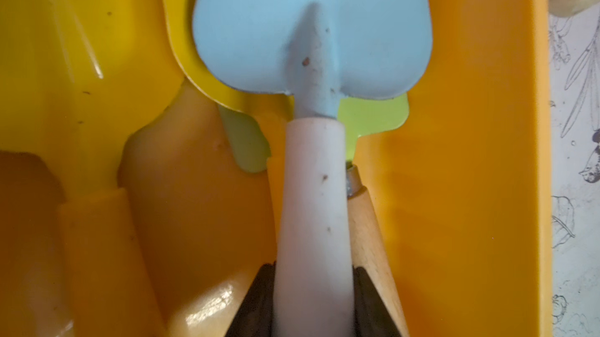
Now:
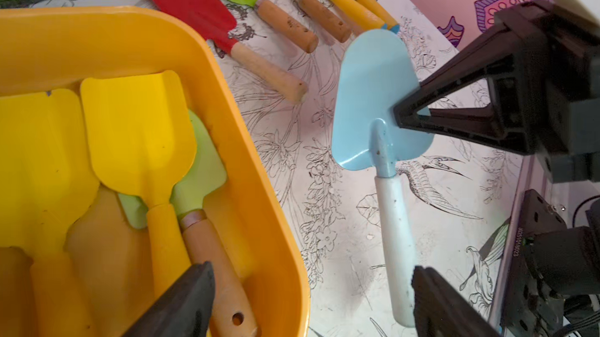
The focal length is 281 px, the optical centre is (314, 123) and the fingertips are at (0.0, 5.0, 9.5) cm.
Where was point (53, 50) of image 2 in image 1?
out of view
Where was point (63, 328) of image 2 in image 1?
out of view
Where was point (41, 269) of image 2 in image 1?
[77, 226]
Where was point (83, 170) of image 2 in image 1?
[153, 34]
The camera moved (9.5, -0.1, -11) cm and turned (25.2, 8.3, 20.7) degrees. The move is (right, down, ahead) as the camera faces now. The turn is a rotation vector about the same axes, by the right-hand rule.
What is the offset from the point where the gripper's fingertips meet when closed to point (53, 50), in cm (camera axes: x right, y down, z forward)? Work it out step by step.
Match in image 1: out of view, so can't triangulate
Depth by eye ≈ 18.6 cm
Right of the camera ≈ -17.3 cm
Down from the camera ≈ -4.5 cm
From the fingertips = (right, down, depth) - fingertips = (-17.3, -4.5, 18.6) - (0.0, 5.0, 9.5) = (-17.3, -9.5, 9.1) cm
Would closing now pinch that exact spot? no
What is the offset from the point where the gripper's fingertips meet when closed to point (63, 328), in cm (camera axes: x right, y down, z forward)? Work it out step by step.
Match in image 1: out of view, so can't triangulate
Depth by eye ≈ 14.9 cm
Right of the camera ≈ -13.3 cm
Down from the camera ≈ 10.3 cm
From the fingertips = (right, down, depth) - fingertips = (-13.3, 10.3, 14.9) - (0.0, 5.0, 9.5) = (-13.3, 5.3, 5.4) cm
Would closing now pinch that exact spot? no
